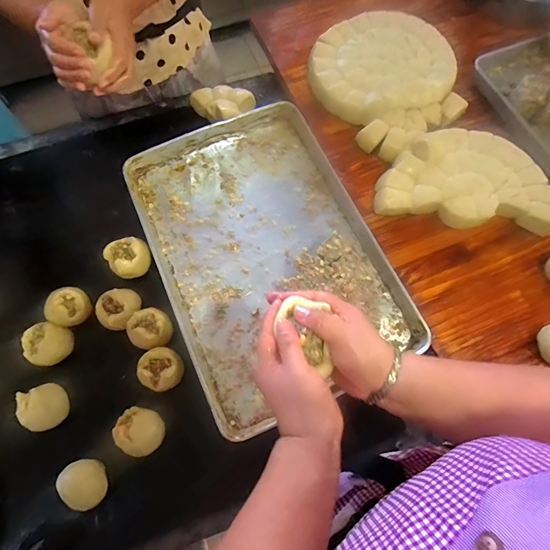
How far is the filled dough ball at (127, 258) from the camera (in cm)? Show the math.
Opposite edges: (103, 257), (151, 257)
Physical size ≈ 9.6 cm
Size in pixels = 151 − 103 = 48 px
Focal length ≈ 360 px
Distance = focal length × physical size / size in pixels = 360 × 9.6 / 48 = 72.0 cm
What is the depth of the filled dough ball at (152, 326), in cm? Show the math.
Opposite edges: (125, 329), (173, 329)
Physical size ≈ 8.7 cm
Size in pixels = 173 − 125 = 48 px
Distance = focal length × physical size / size in pixels = 360 × 8.7 / 48 = 65.2 cm
